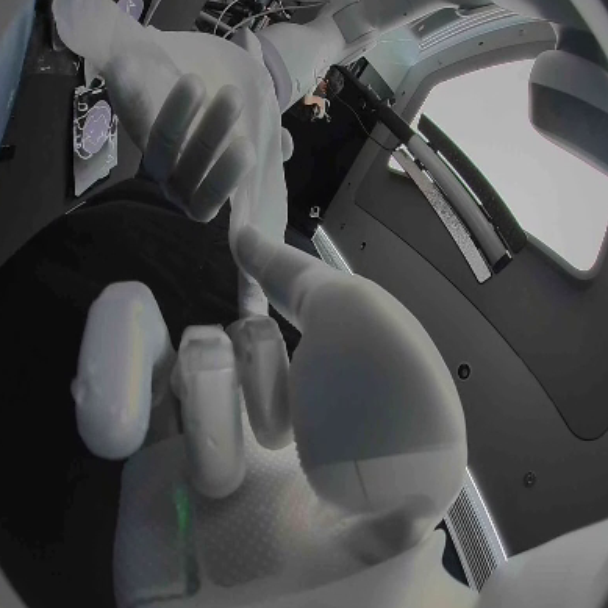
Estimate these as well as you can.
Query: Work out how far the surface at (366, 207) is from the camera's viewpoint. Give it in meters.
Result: 2.30 m.
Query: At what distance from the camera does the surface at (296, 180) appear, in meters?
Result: 2.84 m.
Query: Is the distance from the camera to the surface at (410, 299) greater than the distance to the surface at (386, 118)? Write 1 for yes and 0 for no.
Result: 1
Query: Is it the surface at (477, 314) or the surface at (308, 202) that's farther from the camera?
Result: The surface at (308, 202).
